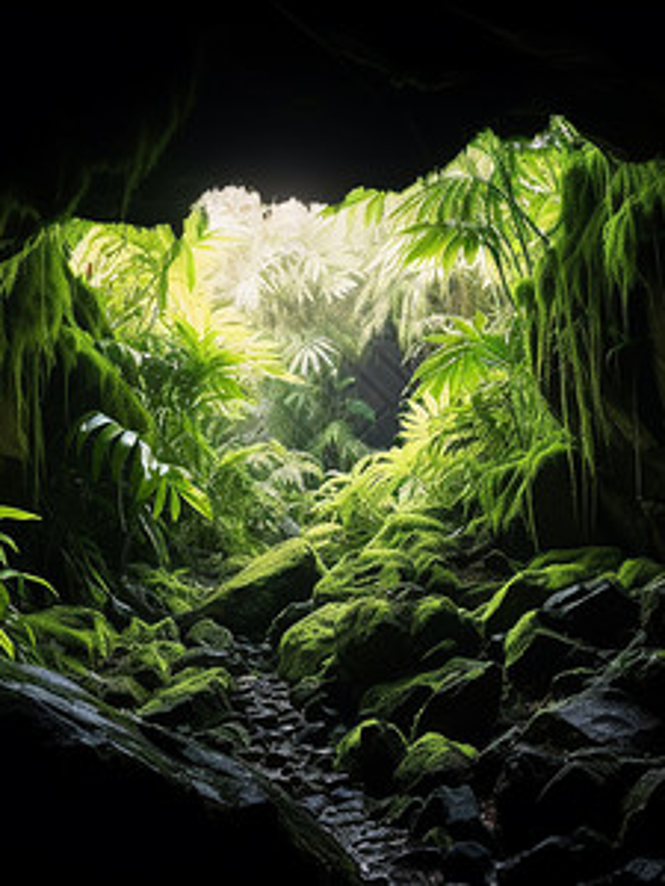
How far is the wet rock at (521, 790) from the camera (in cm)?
244.3
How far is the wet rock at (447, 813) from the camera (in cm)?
250.5
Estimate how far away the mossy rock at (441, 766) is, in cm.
278.7
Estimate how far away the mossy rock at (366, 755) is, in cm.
299.6
